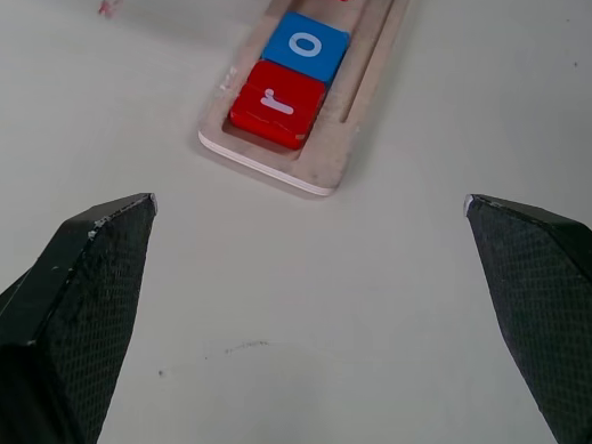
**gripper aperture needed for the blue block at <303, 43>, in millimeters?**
About 32 mm across.

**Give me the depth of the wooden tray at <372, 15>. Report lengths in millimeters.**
217 mm or so.

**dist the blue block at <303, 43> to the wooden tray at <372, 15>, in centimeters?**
Somewhere around 4.4 cm.

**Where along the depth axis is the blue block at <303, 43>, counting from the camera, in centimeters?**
The blue block at <303, 43> sits about 19.8 cm away.

